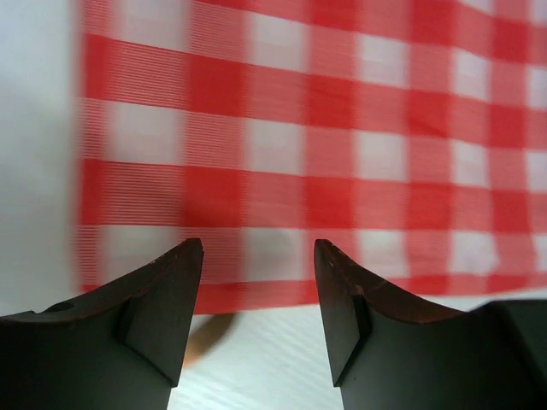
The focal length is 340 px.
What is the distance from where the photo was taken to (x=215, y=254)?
0.594 feet

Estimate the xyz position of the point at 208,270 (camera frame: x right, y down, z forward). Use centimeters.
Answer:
(-3.6, 3.2, 17.9)

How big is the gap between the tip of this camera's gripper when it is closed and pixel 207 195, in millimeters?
50

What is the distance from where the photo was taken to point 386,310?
0.070 m

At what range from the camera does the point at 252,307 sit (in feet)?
0.620

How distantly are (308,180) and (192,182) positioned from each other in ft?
0.215

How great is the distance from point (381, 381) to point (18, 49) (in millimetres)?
200

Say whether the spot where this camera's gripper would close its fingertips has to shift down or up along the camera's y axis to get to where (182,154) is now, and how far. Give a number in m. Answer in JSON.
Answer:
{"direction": "up", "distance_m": 0.046}

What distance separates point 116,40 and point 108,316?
0.153 meters

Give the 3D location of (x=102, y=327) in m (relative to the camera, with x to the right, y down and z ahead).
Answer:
(-0.033, 0.023, 0.064)

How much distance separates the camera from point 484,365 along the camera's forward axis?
3.8 cm

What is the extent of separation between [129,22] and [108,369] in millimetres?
167

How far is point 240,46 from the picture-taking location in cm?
18.2

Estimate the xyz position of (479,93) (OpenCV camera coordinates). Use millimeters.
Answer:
(135, -77, 219)

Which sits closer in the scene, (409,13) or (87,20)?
(87,20)

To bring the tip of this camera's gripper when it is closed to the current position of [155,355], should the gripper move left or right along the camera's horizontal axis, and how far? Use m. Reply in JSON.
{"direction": "left", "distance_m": 0.027}

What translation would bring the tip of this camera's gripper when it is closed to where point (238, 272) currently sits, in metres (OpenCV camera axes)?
(-0.015, 0.019, 0.036)

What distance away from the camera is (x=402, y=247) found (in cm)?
19.9

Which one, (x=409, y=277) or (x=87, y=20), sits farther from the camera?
(x=409, y=277)

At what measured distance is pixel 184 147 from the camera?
17.7 centimetres

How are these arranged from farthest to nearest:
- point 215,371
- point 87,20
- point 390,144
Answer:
point 390,144
point 215,371
point 87,20

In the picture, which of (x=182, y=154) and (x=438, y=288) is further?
(x=438, y=288)

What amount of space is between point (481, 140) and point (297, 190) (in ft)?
0.426

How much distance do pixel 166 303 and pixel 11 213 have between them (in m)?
0.111

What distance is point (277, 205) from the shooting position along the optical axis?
0.190m

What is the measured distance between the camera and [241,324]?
0.188 meters

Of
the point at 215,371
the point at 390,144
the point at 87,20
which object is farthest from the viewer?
the point at 390,144
